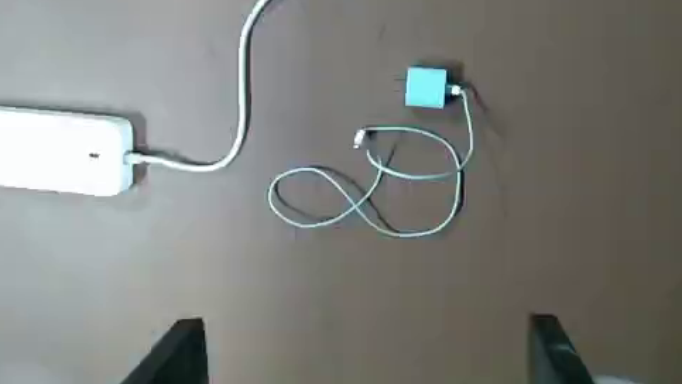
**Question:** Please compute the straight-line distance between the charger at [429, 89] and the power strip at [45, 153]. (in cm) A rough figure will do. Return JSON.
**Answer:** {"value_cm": 44}

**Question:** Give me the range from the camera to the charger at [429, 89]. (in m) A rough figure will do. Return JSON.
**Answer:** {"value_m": 0.59}

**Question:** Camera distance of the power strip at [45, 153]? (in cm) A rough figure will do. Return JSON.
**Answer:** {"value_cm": 61}

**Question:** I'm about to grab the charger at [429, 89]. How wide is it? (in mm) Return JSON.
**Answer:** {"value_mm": 49}

